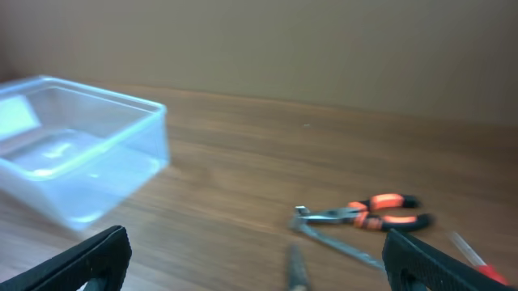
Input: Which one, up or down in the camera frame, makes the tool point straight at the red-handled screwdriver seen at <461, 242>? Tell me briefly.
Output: Nudge it down.
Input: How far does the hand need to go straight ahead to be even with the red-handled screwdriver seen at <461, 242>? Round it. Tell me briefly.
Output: 15 cm ahead.
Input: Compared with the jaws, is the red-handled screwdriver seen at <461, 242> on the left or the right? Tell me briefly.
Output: That's right.
